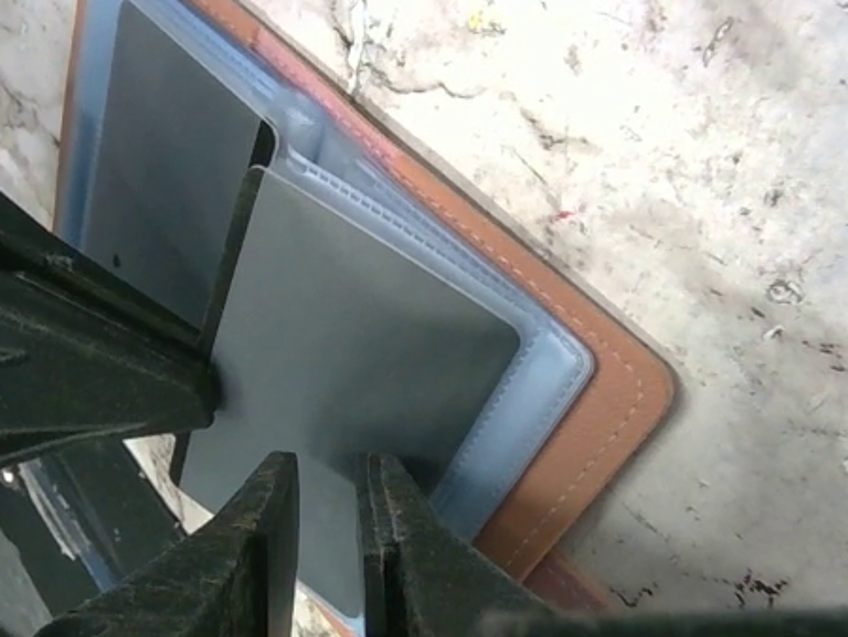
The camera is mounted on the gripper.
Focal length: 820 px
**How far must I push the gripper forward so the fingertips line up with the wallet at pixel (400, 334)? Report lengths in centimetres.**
The wallet at pixel (400, 334): 1.0 cm.

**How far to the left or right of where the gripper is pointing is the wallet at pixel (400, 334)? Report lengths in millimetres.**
About 12 mm to the right, I think.

